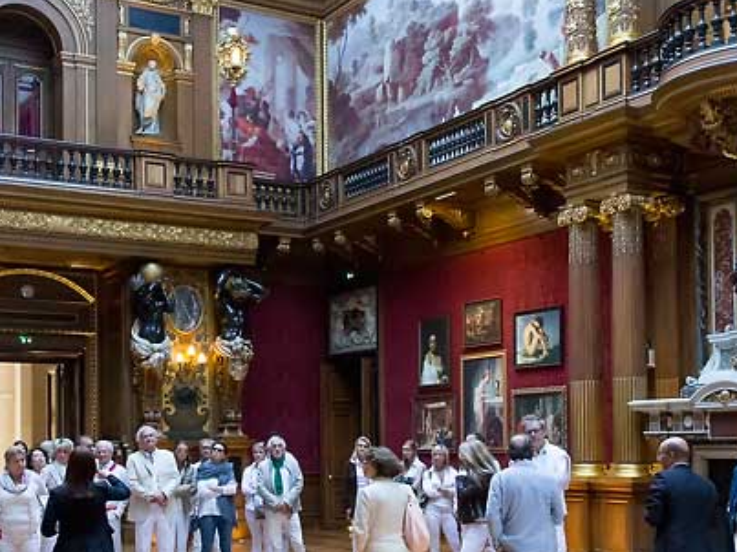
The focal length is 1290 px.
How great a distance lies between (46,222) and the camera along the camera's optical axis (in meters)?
18.8

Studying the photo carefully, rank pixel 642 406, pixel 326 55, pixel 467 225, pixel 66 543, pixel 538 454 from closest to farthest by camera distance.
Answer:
pixel 66 543
pixel 538 454
pixel 642 406
pixel 467 225
pixel 326 55

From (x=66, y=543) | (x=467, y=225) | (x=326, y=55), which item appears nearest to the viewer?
(x=66, y=543)

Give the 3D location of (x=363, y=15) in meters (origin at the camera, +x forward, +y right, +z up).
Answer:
(22.21, -0.10, 4.44)

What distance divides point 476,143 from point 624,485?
17.3ft

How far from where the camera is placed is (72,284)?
20346 mm

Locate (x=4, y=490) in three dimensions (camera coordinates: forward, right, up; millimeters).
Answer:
(10319, -2932, -1731)

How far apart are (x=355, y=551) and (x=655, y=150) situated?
26.1 feet

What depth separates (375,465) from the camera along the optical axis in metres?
8.48

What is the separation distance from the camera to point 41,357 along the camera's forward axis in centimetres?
2010

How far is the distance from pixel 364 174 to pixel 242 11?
14.5ft

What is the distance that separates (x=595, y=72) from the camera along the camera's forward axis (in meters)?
15.2

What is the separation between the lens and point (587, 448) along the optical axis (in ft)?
50.1

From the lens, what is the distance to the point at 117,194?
755 inches

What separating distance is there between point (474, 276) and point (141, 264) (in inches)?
199

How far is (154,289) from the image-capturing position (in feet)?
63.8

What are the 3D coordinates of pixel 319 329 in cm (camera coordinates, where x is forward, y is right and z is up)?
(2285, -88, -96)

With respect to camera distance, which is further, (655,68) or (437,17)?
(437,17)

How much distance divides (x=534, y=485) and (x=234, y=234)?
499 inches

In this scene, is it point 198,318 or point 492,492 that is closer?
point 492,492

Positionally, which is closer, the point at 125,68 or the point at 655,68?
the point at 655,68

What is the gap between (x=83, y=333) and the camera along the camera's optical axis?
2034 centimetres

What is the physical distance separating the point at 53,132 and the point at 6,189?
3.02 m
